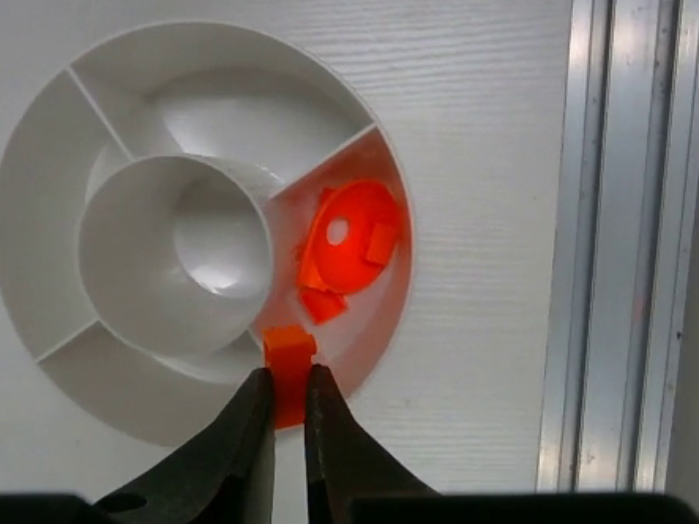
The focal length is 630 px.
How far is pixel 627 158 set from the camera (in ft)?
0.999

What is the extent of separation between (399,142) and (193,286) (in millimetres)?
115

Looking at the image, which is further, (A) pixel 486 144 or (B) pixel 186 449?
(A) pixel 486 144

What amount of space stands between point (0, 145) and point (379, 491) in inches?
11.74

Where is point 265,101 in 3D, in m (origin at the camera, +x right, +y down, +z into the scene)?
(-0.037, -0.070, 0.277)

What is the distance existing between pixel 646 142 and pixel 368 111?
0.170 metres

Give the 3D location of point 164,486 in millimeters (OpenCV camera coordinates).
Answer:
(-23, 28, 76)

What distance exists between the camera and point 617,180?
12.03 inches

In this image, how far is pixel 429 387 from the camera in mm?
307

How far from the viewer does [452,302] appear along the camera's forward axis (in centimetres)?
30.1

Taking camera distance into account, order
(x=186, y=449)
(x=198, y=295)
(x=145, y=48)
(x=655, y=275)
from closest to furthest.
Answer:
(x=186, y=449) → (x=145, y=48) → (x=198, y=295) → (x=655, y=275)

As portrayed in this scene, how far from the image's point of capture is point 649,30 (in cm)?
29.6

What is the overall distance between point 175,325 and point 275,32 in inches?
5.89

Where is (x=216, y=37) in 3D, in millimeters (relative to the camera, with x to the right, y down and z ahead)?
(-45, -75, 211)

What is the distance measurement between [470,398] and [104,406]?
0.565 feet

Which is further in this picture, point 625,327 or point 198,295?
point 625,327

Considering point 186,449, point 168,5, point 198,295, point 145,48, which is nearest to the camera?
point 186,449

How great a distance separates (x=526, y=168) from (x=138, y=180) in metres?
0.177

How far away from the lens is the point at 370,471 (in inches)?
3.28

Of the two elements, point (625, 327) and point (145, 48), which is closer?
point (145, 48)

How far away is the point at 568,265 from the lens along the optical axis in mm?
305

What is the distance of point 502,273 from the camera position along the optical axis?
29.9 centimetres

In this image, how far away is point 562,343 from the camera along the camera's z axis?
310 millimetres
